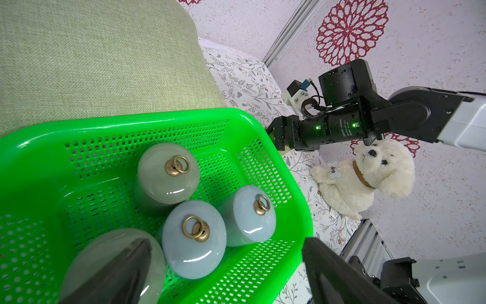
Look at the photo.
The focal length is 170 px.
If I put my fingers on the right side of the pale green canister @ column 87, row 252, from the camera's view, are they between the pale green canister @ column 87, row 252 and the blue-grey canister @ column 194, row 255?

yes

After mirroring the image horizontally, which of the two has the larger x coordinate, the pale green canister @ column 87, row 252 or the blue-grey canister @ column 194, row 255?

the pale green canister

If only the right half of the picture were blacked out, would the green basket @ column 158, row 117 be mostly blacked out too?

no

